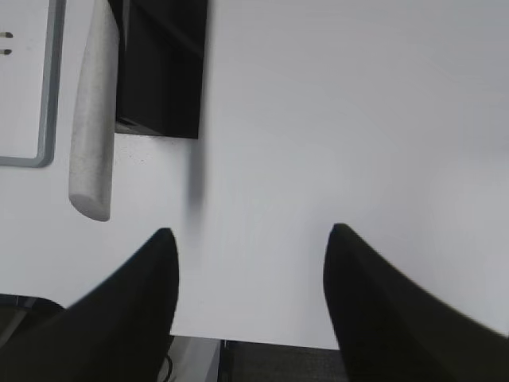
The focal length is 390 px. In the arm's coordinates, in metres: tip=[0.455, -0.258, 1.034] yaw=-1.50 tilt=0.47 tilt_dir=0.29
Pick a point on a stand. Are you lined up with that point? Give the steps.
Stand: pixel (163, 72)
Spot straight below the gripper: (277, 212)
Gap right in the picture ≈ -0.093 m
Gap up in the picture ≈ 0.121 m
Picture right, in the arm's axes = (cos(yaw), sin(yaw)) = (cos(-1.50), sin(-1.50)) = (0.071, -0.997)
Picture up, in the arm's axes = (-sin(yaw), cos(yaw)) = (0.997, 0.071)
Move = gap right × picture right + gap up × picture up = -0.093 × (0.071, -0.997) + 0.121 × (0.997, 0.071) = (0.114, 0.101) m
Goal = tip + move = (0.455, -0.258) + (0.114, 0.101) = (0.569, -0.157) m
Length of the move = √(0.114² + 0.101²) = 0.152 m
Lined up (within 0.02 m)? 0.152 ≥ 0.02, so no
